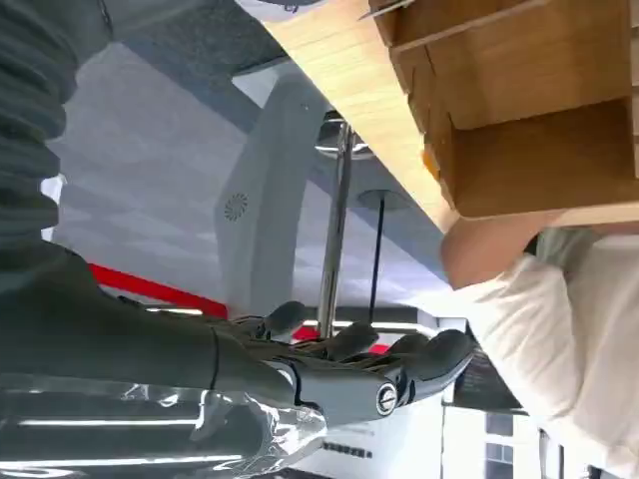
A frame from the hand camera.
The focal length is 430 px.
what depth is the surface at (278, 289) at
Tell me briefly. It's 129 cm away.
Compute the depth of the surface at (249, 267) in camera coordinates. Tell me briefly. Around 123 cm.
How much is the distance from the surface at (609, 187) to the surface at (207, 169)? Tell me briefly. The distance is about 229 cm.
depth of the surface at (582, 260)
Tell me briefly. Roughly 68 cm.
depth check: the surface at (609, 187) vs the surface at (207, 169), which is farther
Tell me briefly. The more distant is the surface at (207, 169).
